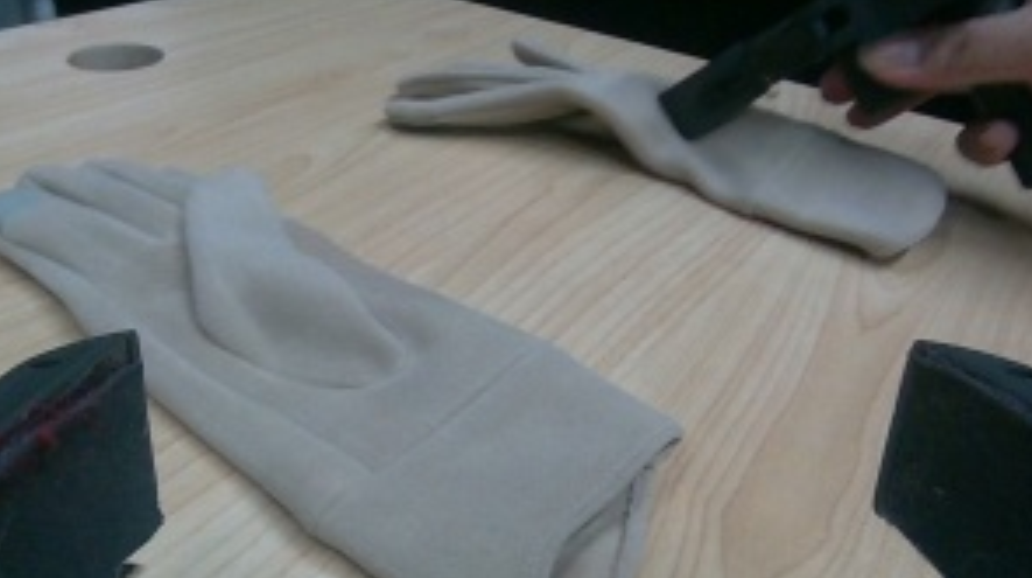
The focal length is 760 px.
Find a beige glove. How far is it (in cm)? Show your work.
Location: (774, 169)
Edge pixels: (427, 73), (939, 215)
Size in pixels = √((939 − 427)² + (215 − 73)²) = 531 px
Actual size ≈ 22.5 cm
Depth = focal length × actual size / size in pixels = 760 × 22.5 / 531 = 32.2 cm
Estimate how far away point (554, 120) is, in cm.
37.1
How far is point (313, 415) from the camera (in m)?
0.195
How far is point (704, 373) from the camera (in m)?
0.223
